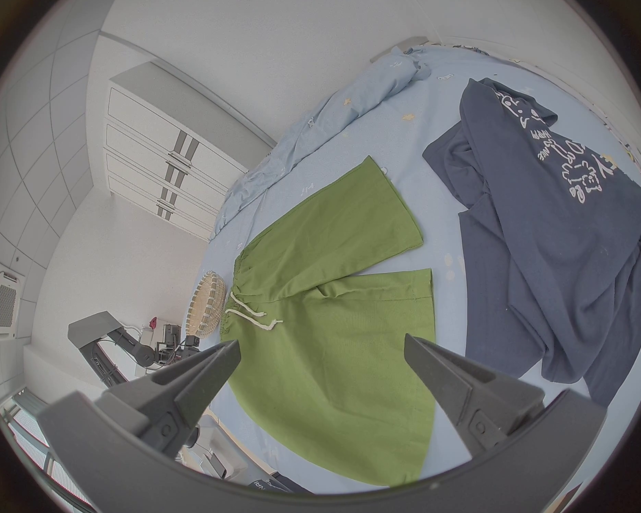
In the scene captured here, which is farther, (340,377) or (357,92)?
(357,92)

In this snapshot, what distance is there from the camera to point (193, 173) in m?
1.291

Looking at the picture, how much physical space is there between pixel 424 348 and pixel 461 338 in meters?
0.136

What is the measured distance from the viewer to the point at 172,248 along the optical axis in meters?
2.404

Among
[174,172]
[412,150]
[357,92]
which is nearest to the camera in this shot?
[412,150]

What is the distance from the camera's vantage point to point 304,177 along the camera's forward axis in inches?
21.90

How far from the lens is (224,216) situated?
1.068 metres

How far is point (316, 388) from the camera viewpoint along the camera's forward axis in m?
0.209

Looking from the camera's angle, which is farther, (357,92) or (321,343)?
(357,92)

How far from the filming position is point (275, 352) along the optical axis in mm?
292

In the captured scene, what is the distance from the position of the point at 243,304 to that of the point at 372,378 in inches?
14.10

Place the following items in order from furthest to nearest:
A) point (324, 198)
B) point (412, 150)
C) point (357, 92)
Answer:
point (357, 92)
point (324, 198)
point (412, 150)

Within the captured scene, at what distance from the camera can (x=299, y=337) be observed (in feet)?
0.862

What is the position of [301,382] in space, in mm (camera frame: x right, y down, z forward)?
(-28, 191, 235)

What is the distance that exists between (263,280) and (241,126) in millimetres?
1714

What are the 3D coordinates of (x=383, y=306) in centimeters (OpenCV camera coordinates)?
(8.1, 6.4, 21.8)

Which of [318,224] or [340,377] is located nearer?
[340,377]

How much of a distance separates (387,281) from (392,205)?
0.128m

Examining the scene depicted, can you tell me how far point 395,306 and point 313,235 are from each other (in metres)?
0.222

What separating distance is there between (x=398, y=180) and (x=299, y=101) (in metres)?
1.525

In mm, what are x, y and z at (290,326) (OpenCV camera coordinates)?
(-50, 115, 278)

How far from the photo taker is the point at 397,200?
27.0cm

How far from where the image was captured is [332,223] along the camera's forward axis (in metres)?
0.350
